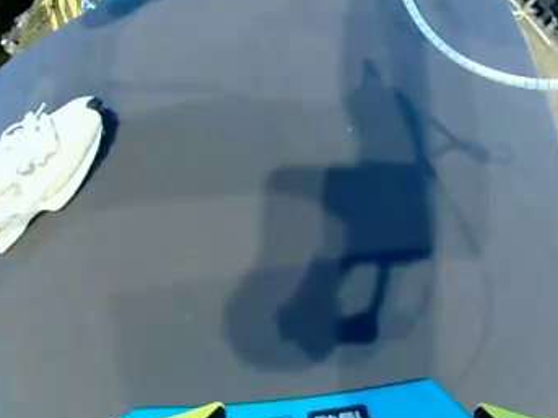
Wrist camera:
Can you tell how far pixel (298, 363) is from the camera, in cm? Round it.
Looks like 33 cm.
Please report the distance between the lens and pixel (74, 334). In cm, please. Round it.
I'd estimate 38 cm.
From this vantage point, how far off is pixel (482, 267), in cm? Round it.
Looks like 33 cm.
In this image, is pixel (183, 195) over 50 cm away from the camera? True or false?
false
How far is pixel (223, 259) from me, looking through this camera, in cm? Round it.
The depth is 37 cm.
Would you say pixel (542, 210) sits under 60 cm away from the camera? True or false?
true
From where this photo was taken, how far away is pixel (353, 228), in cm? Round it.
About 35 cm.
